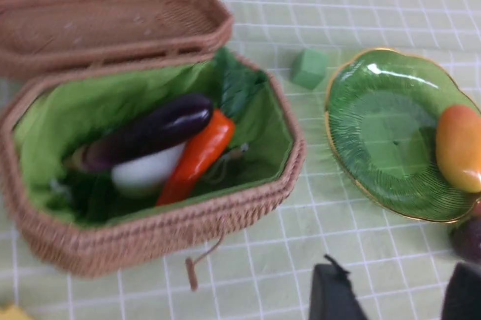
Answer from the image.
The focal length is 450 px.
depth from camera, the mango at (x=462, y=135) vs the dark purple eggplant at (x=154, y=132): farther
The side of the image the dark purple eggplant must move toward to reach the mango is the right.
